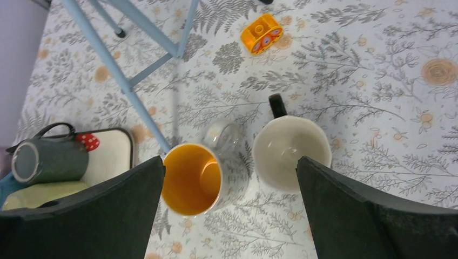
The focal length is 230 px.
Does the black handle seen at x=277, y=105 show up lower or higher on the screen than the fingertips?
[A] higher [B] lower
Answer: [A]
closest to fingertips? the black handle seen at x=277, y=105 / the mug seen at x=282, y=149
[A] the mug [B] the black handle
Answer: [B]
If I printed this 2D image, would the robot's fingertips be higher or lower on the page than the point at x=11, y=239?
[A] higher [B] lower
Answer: [A]
